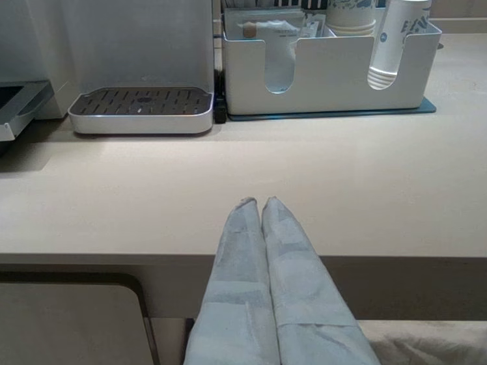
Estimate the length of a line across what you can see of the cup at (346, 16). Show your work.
Physical size ≈ 6.6 cm
Edge pixels: (326, 16), (374, 16)
Apparent size = 374 - 326 = 48 px
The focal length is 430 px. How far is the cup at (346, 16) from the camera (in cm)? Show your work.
Depth = focal length · physical size / apparent size = 430 · 6.6 / 48 = 59.1 cm
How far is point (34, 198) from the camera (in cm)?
45.4
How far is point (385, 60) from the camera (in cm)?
55.8
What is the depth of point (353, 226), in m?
0.407
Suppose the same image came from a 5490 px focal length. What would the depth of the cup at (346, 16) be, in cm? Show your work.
Depth = focal length · physical size / apparent size = 5490 · 6.6 / 48 = 754.9 cm
